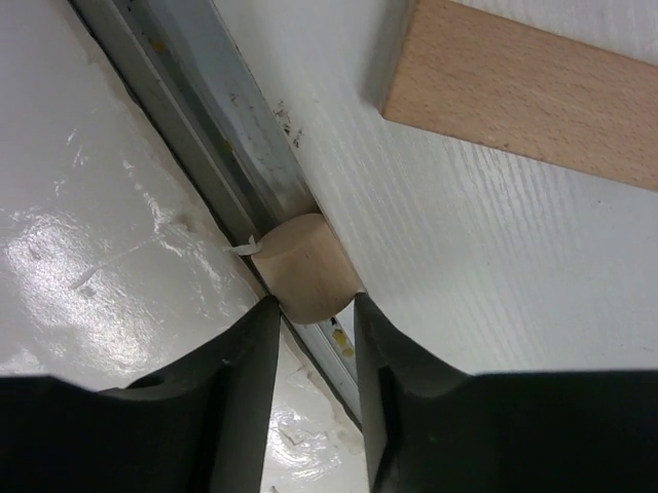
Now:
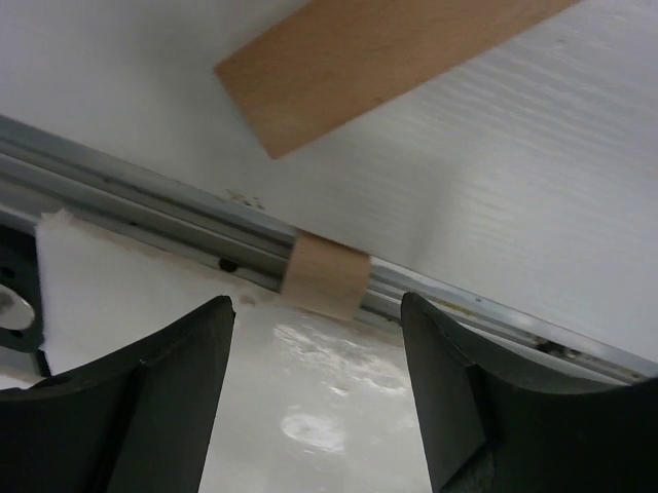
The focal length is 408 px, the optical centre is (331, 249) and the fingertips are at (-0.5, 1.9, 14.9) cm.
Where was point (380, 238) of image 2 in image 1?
[376, 263]
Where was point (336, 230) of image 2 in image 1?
[348, 232]
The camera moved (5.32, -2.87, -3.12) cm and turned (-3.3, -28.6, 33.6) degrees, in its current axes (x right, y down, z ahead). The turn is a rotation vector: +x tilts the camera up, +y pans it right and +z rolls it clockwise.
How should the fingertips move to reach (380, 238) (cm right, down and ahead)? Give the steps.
Same point in image 1: (376, 263)
Lens distortion: small
Without the rotation = (376, 263) rotated by (3.3, 28.6, -33.6) degrees = (594, 140)
Disparity in x = 594 - 380 = 214 px
Pixels from centre = 594 - 331 = 263 px
Depth = (focal length × move right - pixels from centre × move ahead) / disparity = (408 × 5.32 - 263 × (-3.12)) / 214 = (2170.56 - (-820.56)) / 214 = 2991.12 / 214 = 14.0 cm
Right of the camera = (x - centre x) × depth / focal length = (380 - 331) × 14.0 / 408 = 1.7 cm
Down from the camera = (y - centre y) × depth / focal length = (238 - 249) × 14.0 / 408 = -0.4 cm
From the fingertips = (right, down, depth) - fingertips = (1.7, -0.4, 14.0) - (-0.5, 1.9, 14.9) = (2.2, -2.3, -0.9) cm
Between the fingers? no
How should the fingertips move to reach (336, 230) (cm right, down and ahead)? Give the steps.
Same point in image 1: (348, 232)
Lens distortion: small
Without the rotation = (348, 232) rotated by (3.3, 28.6, -33.6) degrees = (540, 132)
Disparity in x = 540 - 336 = 204 px
Pixels from centre = 540 - 331 = 209 px
Depth = (focal length × move right - pixels from centre × move ahead) / disparity = (408 × 5.32 - 209 × (-3.12)) / 204 = (2170.56 - (-652.08)) / 204 = 2822.64 / 204 = 13.8 cm
Right of the camera = (x - centre x) × depth / focal length = (336 - 331) × 13.8 / 408 = 0.2 cm
Down from the camera = (y - centre y) × depth / focal length = (230 - 249) × 13.8 / 408 = -0.6 cm
From the fingertips = (right, down, depth) - fingertips = (0.2, -0.6, 13.8) - (-0.5, 1.9, 14.9) = (0.7, -2.5, -1.1) cm
Between the fingers? no
